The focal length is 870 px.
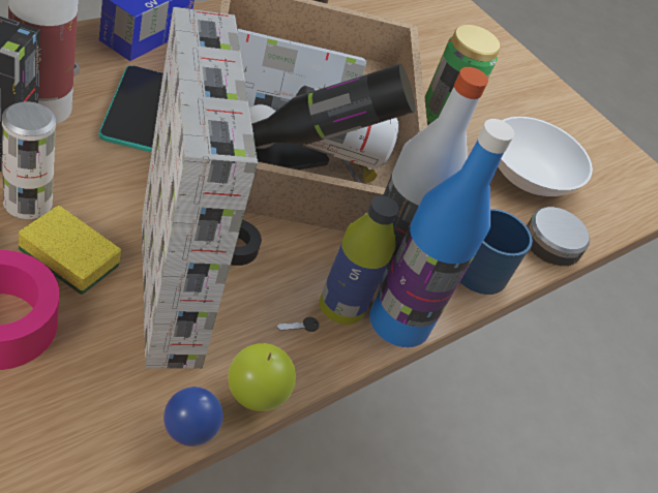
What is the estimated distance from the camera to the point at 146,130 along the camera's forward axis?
112.5 cm

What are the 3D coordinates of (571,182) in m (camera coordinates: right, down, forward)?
(0.356, -0.094, 1.272)

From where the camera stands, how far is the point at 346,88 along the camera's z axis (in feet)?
3.362

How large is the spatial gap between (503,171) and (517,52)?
0.381 m

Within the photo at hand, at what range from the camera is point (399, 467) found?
1955 mm

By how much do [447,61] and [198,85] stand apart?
57.5cm

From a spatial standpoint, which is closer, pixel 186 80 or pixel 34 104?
pixel 186 80

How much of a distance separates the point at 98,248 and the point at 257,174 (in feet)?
0.681

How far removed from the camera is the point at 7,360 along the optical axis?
2.771 feet

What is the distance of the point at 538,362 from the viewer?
2277 millimetres

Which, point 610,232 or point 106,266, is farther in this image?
point 610,232

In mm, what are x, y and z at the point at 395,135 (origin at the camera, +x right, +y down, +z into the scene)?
(87, -144, 1131)

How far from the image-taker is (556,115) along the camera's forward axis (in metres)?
1.415

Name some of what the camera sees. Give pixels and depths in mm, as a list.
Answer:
- bottle (360, 263): 928 mm
- can (558, 237): 1153 mm
- box (195, 187): 713 mm

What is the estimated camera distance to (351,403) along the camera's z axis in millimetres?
2037

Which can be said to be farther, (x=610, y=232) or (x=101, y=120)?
(x=610, y=232)

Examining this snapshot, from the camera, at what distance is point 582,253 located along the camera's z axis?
1.161 m

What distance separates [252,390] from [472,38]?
2.076 ft
